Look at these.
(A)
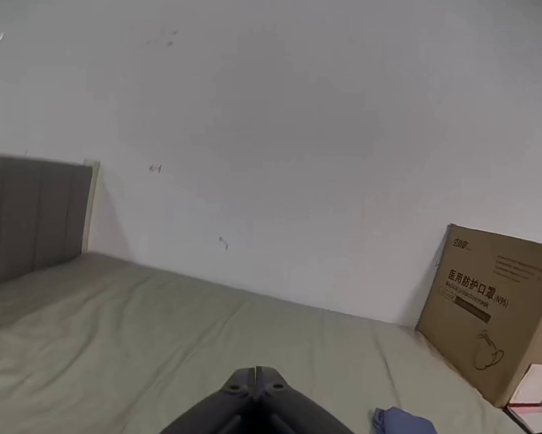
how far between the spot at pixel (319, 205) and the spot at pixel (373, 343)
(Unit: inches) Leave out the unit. 21.3
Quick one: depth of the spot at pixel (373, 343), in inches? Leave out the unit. 33.7
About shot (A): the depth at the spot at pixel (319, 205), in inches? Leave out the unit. 42.8
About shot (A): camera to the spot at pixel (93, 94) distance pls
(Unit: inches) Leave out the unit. 39.9
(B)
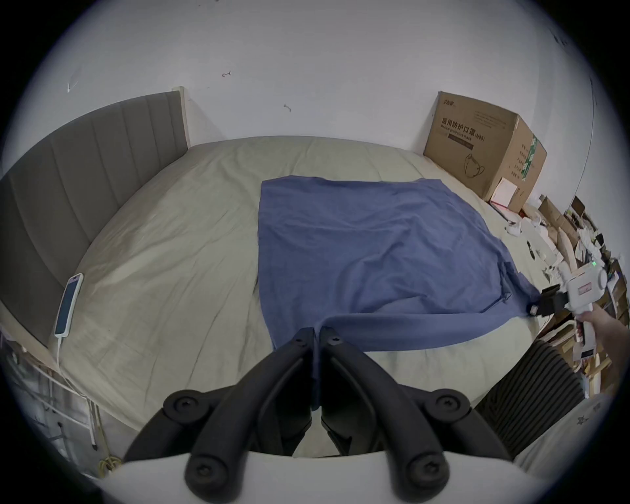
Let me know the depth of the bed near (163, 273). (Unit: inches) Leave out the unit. 9.4
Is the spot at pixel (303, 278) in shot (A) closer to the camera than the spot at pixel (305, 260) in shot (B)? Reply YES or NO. NO
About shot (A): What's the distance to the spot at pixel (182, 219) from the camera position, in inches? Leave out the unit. 42.0
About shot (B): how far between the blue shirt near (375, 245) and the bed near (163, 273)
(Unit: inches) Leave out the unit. 14.3
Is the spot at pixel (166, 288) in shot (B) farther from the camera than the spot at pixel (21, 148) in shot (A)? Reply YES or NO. NO
